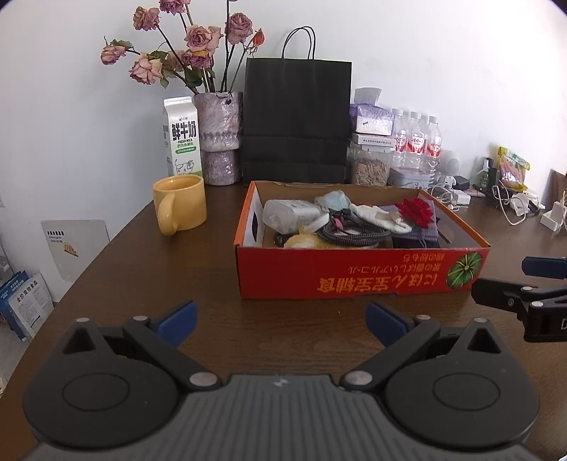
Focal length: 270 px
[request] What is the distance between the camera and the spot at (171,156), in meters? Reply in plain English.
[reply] Seen from the camera, the spot at (171,156) lies at a depth of 0.549 meters.
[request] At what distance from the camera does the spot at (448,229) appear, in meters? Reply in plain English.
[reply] From the lens, the spot at (448,229) is about 0.369 meters away.
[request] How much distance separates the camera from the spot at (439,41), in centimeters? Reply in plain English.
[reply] The spot at (439,41) sits 53.4 centimeters from the camera.
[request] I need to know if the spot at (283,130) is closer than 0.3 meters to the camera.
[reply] No
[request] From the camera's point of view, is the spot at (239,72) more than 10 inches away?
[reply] Yes
